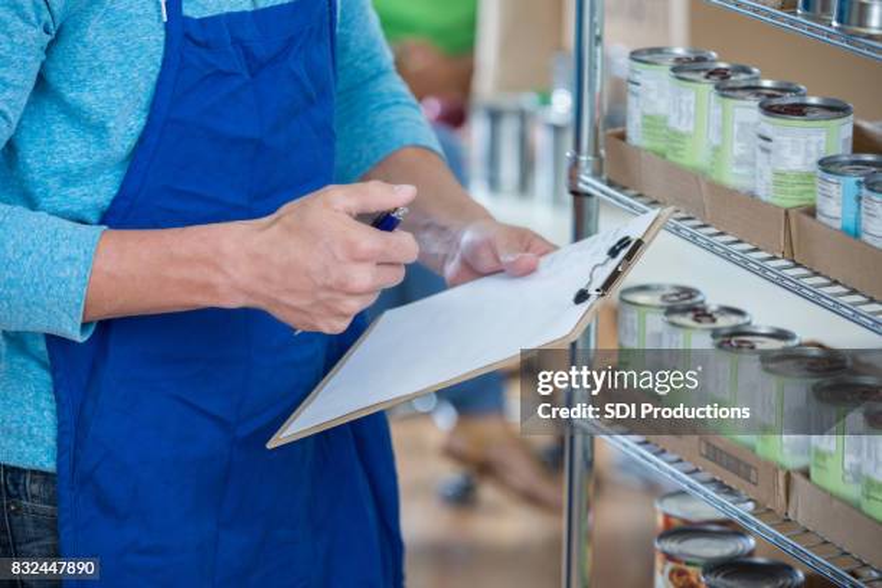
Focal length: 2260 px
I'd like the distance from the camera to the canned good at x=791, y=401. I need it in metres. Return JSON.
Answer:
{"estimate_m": 1.87}
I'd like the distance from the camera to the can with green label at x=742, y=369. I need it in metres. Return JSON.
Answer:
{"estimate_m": 1.93}
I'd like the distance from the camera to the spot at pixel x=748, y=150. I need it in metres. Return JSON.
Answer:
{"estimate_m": 1.88}
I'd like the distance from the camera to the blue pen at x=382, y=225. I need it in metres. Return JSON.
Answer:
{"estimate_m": 1.74}
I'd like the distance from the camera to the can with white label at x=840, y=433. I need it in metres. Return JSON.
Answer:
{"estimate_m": 1.80}
